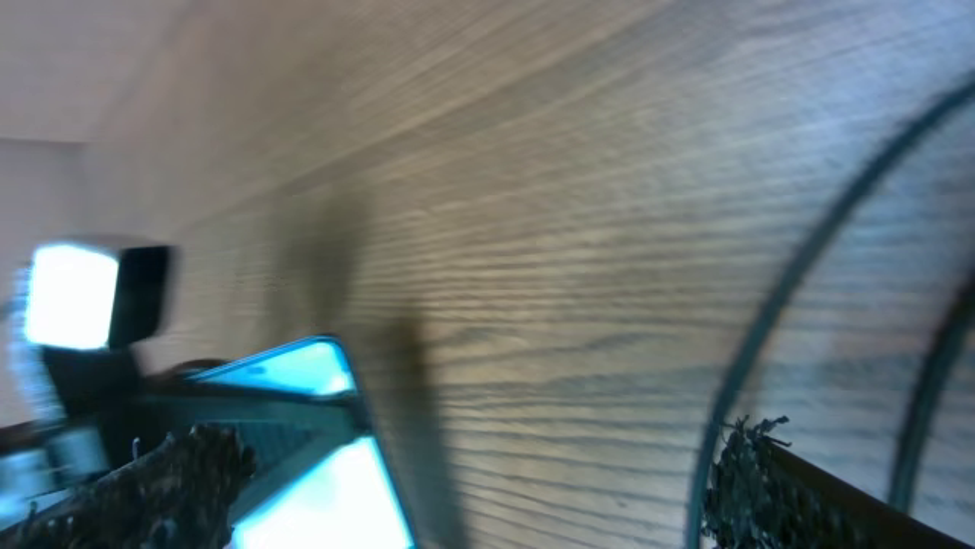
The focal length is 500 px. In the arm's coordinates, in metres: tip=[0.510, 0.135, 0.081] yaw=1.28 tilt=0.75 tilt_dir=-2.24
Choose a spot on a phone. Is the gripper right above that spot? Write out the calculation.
Phone: at (337, 510)
Spot straight below the gripper: (664, 345)
Offset right in the picture ≈ -0.118 m
Offset up in the picture ≈ -0.090 m
Picture right, in the arm's axes = (cos(yaw), sin(yaw)) = (cos(1.28), sin(1.28)) = (0.287, 0.958)
Picture up, in the arm's axes = (-sin(yaw), cos(yaw)) = (-0.958, 0.287)
Move = offset right × picture right + offset up × picture up = -0.118 × (0.287, 0.958) + (-0.090) × (-0.958, 0.287) = (0.052, -0.139) m
Target = tip + move = (0.510, 0.135) + (0.052, -0.139) = (0.562, -0.004) m
Length of the move = √(0.052² + (-0.139)²) = 0.148 m
Lined up (within 0.02 m)? 0.148 ≥ 0.02, so no
